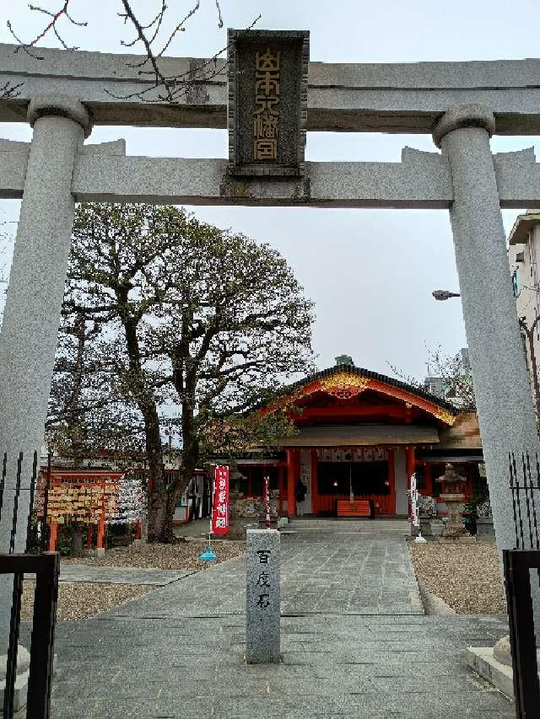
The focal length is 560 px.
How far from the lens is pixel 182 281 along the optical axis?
14812mm

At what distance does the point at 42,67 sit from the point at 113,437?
36.5ft

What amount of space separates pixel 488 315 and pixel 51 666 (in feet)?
14.4

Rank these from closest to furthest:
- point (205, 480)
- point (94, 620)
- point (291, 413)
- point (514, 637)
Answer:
1. point (514, 637)
2. point (94, 620)
3. point (291, 413)
4. point (205, 480)

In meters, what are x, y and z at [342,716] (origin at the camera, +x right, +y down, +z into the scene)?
(0.49, 2.43, 3.79)

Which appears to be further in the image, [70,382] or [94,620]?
[70,382]

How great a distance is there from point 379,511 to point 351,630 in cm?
1863

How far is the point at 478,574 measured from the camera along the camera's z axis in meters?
11.2

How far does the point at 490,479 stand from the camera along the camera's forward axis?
16.0 feet

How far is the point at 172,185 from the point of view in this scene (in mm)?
5539

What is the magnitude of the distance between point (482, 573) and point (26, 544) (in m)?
9.55

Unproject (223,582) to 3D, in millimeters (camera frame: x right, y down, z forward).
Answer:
(-856, 4086, 10195)

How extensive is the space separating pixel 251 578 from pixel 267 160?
4117mm

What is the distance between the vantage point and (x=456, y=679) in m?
4.57

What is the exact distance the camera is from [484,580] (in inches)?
409

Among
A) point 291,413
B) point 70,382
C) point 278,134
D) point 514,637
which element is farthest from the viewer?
point 291,413

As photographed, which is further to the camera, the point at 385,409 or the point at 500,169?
the point at 385,409

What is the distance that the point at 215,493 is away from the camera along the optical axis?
47.9ft

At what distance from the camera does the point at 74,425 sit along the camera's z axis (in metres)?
15.2

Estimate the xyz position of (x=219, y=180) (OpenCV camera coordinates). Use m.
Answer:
(-0.50, -1.79, 5.58)

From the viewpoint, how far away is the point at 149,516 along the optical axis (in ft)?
53.5

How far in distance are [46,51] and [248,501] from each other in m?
18.7
